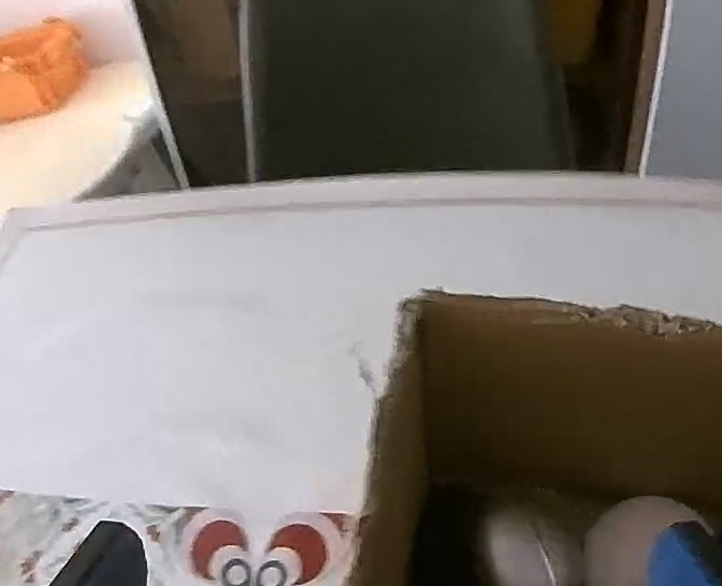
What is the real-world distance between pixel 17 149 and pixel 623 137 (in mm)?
1185

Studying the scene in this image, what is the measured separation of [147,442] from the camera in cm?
39.0

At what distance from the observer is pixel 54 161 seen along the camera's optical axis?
115.0cm

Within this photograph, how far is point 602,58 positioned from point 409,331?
103.0 cm

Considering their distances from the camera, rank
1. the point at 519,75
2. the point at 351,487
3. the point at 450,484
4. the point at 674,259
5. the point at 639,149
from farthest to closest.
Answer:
the point at 639,149
the point at 519,75
the point at 674,259
the point at 351,487
the point at 450,484

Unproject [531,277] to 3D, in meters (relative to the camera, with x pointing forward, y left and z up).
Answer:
(0.453, -0.119, 0.012)

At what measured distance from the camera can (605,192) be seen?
50.7 cm

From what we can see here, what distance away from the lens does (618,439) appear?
27.1 cm

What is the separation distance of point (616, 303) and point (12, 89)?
4.364ft

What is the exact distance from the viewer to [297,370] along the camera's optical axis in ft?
1.370

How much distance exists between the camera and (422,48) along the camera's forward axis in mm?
765

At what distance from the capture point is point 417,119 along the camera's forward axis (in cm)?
79.9

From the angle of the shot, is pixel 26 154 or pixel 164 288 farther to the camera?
pixel 26 154

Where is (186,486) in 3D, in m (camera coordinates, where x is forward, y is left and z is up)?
(0.366, 0.103, -0.112)

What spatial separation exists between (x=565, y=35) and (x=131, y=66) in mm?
948

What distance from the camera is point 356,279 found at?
1.537 feet

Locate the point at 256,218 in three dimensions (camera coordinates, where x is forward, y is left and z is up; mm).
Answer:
(530, 85, 61)

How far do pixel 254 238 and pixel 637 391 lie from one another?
0.342 metres

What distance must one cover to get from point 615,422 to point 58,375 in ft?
1.216

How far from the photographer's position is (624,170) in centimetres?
111.5

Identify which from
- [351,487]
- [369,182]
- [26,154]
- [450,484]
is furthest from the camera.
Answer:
[26,154]

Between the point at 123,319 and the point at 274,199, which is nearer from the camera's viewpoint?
the point at 123,319

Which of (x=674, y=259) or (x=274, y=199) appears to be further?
(x=274, y=199)
